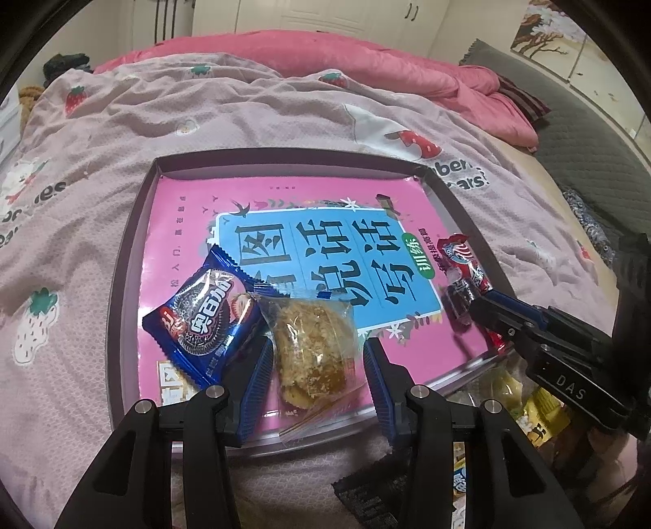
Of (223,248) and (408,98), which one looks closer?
(223,248)

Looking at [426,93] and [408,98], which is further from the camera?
[426,93]

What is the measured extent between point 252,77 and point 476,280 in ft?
1.607

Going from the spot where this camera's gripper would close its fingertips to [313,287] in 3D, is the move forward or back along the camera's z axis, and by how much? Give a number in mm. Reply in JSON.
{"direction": "forward", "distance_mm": 42}

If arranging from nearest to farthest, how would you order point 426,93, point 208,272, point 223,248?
point 208,272 → point 223,248 → point 426,93

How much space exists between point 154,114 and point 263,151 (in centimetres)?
19.4

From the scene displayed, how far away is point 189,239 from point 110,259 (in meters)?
0.069

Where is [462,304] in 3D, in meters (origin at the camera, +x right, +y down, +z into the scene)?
(0.112, 0.020, 0.175)

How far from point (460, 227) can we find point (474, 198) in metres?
0.091

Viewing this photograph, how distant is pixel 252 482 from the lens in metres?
0.098

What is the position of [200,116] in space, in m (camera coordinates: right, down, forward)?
(-0.159, -0.216, 0.255)

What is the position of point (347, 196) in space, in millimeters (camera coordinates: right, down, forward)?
(27, -81, 236)

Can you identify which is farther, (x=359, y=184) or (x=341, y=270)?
(x=359, y=184)

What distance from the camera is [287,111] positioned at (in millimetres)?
297

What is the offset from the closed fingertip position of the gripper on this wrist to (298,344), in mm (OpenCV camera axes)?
(-8, -9, -33)

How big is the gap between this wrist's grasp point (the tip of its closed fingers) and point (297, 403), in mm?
39

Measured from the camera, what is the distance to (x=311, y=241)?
0.635 ft

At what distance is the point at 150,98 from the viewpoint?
0.252 metres

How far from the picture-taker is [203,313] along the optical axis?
0.401 feet

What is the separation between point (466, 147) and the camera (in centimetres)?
37.9

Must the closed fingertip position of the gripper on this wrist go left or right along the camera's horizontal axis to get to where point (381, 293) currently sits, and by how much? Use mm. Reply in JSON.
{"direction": "right", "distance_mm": 46}

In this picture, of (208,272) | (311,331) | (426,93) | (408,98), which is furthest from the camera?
(426,93)

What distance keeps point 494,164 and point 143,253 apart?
59.5 centimetres

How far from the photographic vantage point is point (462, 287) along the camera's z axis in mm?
179

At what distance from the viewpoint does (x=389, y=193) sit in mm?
255

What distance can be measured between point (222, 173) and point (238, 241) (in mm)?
81

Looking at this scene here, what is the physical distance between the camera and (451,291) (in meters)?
0.186
